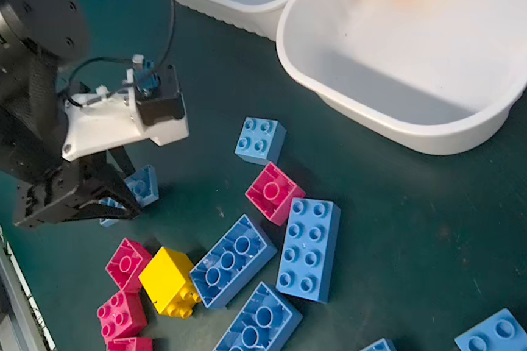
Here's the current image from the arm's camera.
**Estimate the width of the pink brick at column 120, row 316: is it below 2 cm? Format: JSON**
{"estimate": false}

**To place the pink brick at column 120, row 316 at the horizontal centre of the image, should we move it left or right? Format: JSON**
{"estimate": "right"}

